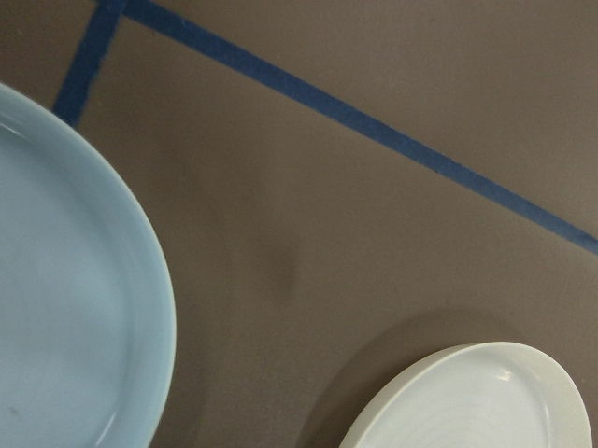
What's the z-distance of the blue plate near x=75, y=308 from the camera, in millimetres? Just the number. 157
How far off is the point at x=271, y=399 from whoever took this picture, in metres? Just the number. 0.197
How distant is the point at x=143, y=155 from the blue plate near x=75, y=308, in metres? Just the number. 0.062
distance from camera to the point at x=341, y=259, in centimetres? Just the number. 20.6
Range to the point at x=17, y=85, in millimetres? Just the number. 152
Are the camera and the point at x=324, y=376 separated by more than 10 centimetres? Yes.
